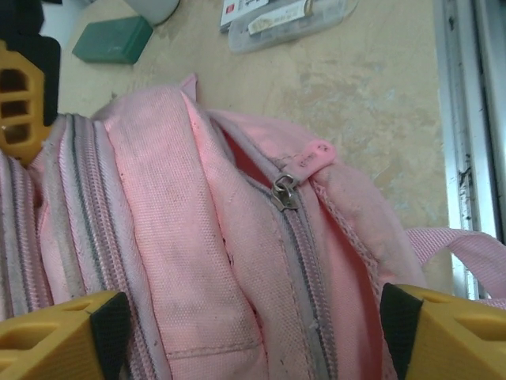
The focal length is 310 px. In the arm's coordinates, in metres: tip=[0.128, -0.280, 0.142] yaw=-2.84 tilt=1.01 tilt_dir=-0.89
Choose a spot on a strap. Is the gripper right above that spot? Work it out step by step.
Strap: pixel (482, 253)
Where the gripper would land: (277, 308)
Error right in the picture ≈ 0.070 m
Error up in the picture ≈ 0.032 m
Picture right, in the arm's axes = (cos(yaw), sin(yaw)) = (cos(-2.84), sin(-2.84)) = (-0.955, -0.297)
Picture up, in the arm's axes = (-sin(yaw), cos(yaw)) = (0.297, -0.955)
Move = error right × picture right + error up × picture up = 0.070 × (-0.955, -0.297) + 0.032 × (0.297, -0.955) = (-0.057, -0.051) m
New position = tip + move = (0.128, -0.280) + (-0.057, -0.051) = (0.071, -0.331) m
Distance to move = √((-0.057)² + (-0.051)²) = 0.076 m
Lined up (within 0.02 m)? 0.076 ≥ 0.02, so no
